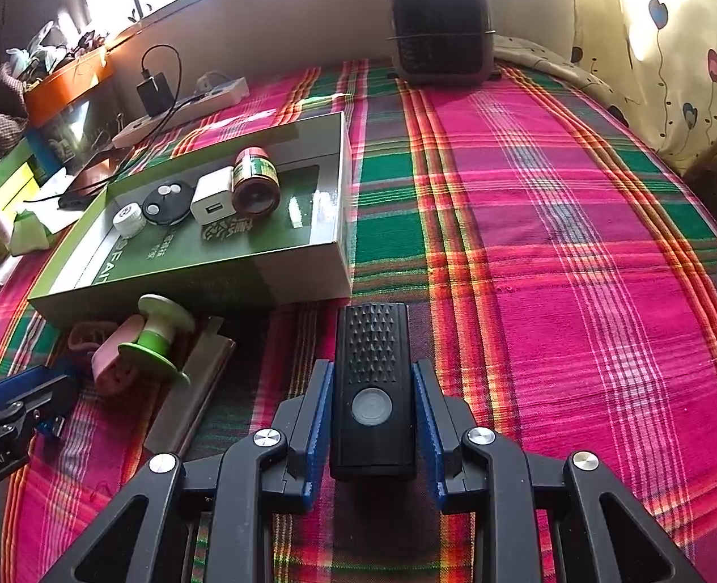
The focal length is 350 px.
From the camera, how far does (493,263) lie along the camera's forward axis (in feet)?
0.528

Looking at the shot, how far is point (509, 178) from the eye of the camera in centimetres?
20.3

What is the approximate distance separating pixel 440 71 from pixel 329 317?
0.317 m

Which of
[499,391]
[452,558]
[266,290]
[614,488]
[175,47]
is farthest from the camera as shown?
[175,47]

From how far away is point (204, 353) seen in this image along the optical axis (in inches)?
5.80

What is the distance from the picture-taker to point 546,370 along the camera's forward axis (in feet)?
0.399

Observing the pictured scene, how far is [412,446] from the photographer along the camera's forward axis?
9.6 centimetres

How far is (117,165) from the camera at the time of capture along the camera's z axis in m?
0.375

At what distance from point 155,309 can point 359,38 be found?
537 mm

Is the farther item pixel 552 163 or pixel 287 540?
pixel 552 163

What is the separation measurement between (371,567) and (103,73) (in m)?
0.840

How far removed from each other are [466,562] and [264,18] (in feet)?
2.256

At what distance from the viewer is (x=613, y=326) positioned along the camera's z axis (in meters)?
0.125

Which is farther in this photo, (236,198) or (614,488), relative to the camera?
(236,198)

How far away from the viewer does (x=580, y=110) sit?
26.5cm

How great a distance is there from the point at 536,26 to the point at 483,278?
1.735 feet

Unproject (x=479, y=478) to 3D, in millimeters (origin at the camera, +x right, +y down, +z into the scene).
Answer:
(27, 42, 67)

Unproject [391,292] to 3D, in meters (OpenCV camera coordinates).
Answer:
(0.015, 0.001, 0.162)

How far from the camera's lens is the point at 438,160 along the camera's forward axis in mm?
228

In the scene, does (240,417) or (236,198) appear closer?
(240,417)

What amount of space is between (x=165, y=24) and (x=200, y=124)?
0.319 m

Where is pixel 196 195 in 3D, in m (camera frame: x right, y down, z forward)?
(-0.113, -0.066, 0.218)

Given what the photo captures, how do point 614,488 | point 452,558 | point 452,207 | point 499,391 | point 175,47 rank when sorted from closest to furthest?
point 614,488 < point 452,558 < point 499,391 < point 452,207 < point 175,47
